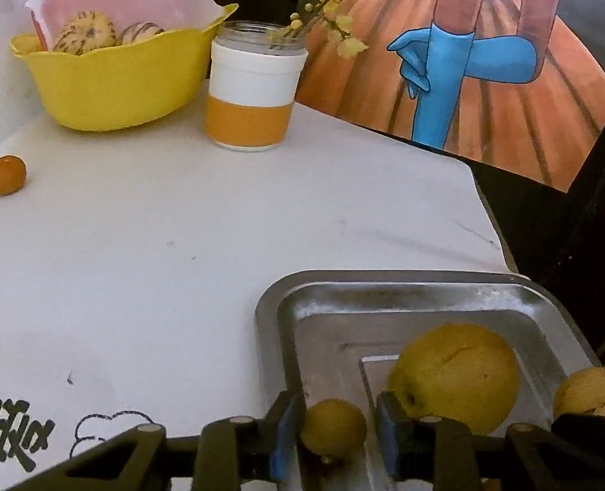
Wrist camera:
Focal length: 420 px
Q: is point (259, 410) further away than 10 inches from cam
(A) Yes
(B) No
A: (B) No
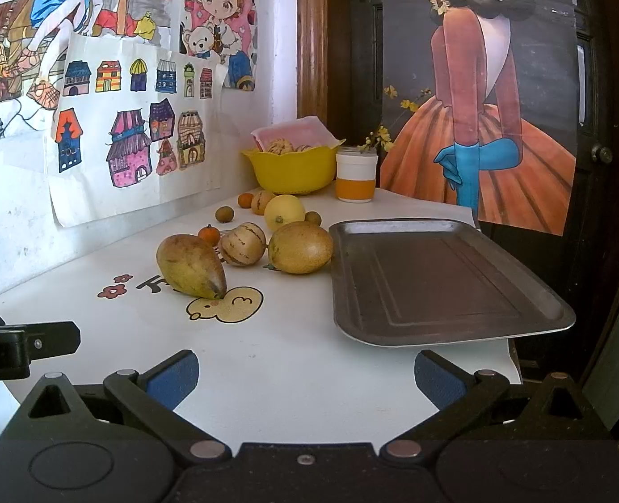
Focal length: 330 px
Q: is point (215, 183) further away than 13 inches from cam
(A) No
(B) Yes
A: (B) Yes
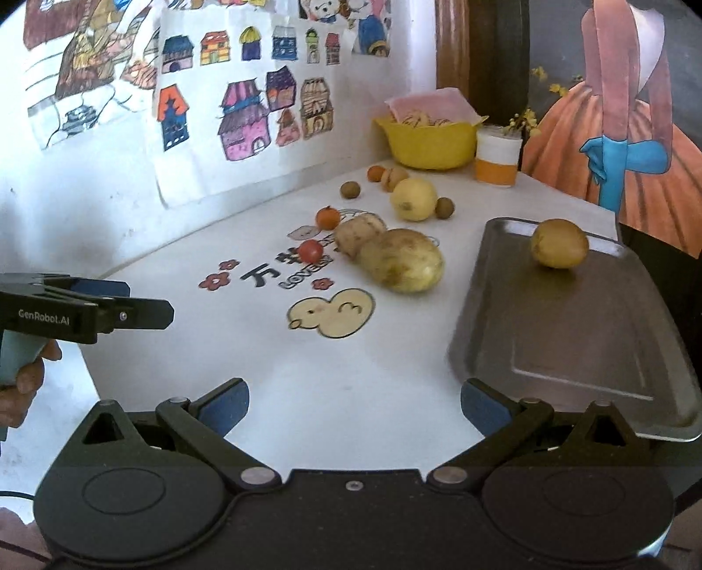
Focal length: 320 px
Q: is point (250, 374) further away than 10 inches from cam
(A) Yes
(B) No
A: (B) No
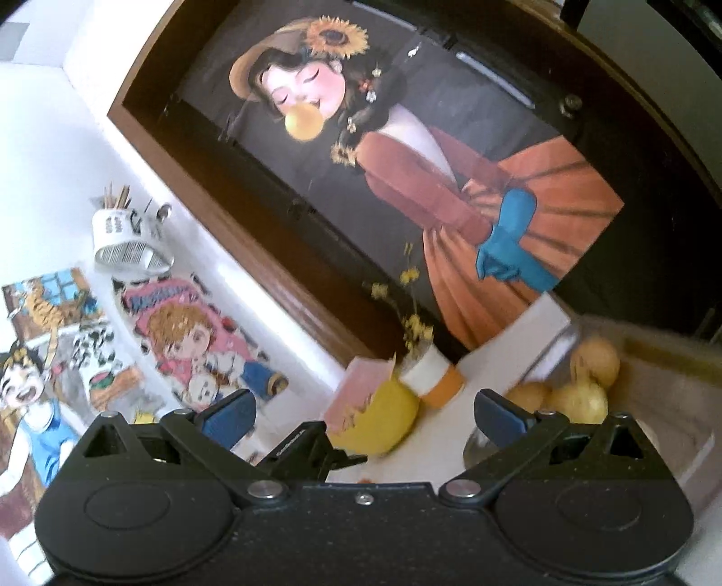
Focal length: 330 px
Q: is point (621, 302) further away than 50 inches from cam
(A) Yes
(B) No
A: (B) No
